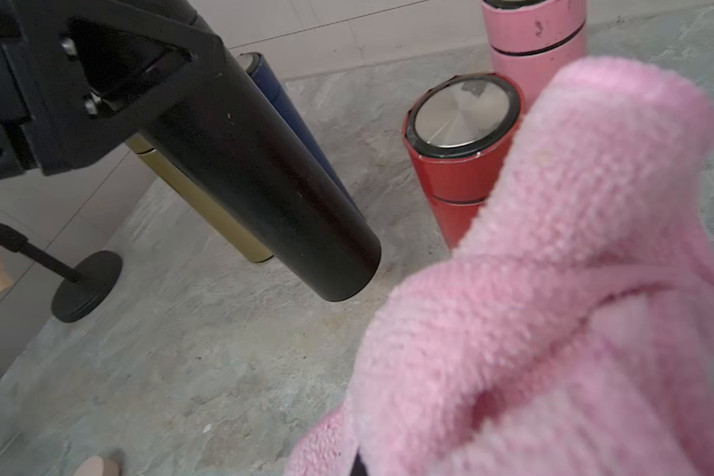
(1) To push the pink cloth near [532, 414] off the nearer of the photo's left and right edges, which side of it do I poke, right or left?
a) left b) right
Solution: a
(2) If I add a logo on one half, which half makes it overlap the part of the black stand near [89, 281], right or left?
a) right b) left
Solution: b
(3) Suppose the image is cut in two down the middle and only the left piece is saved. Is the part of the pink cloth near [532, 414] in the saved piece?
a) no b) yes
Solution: a
